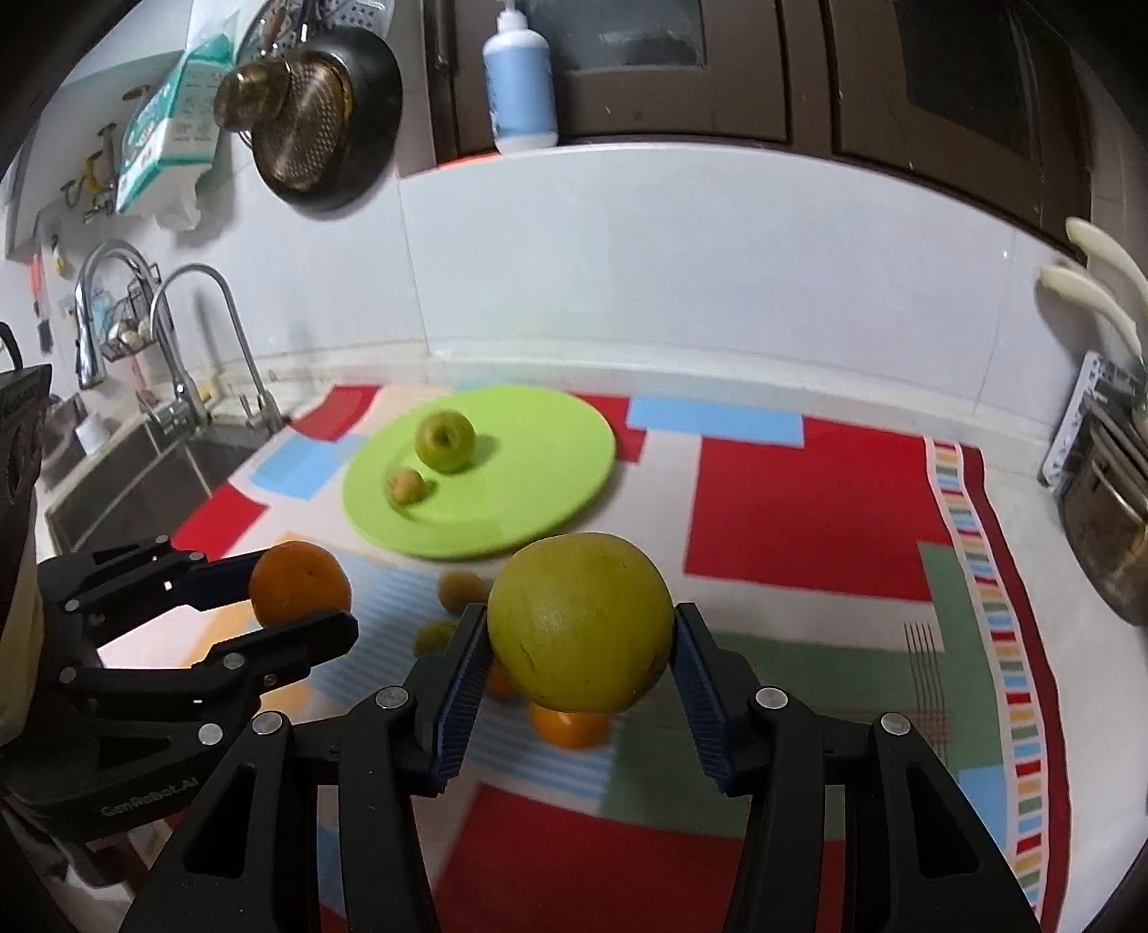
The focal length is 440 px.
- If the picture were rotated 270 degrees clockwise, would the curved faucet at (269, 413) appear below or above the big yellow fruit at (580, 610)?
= below
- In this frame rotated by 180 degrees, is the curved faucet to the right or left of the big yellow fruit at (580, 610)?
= right
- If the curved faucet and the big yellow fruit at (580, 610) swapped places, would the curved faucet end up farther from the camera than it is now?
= no
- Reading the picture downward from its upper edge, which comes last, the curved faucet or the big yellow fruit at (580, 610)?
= the big yellow fruit
